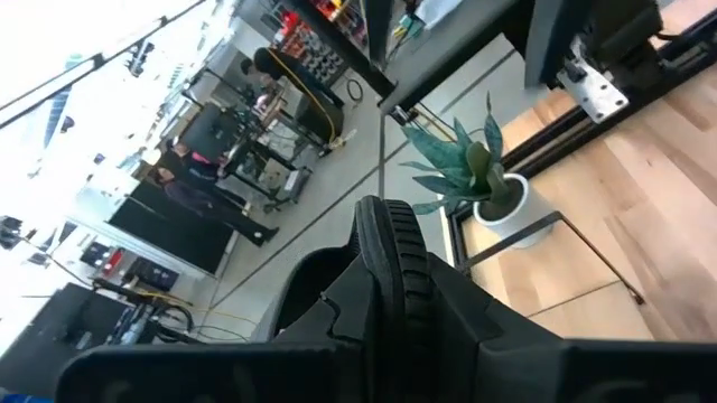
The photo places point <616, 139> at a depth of 53 centimeters.
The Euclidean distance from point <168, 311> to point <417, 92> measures 265 centimeters.
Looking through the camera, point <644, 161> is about 48 centimeters away.
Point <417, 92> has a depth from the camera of 88 centimeters.
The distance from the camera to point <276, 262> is 365 centimeters.
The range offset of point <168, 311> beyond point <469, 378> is 265 centimeters.
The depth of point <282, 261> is 354 centimeters.
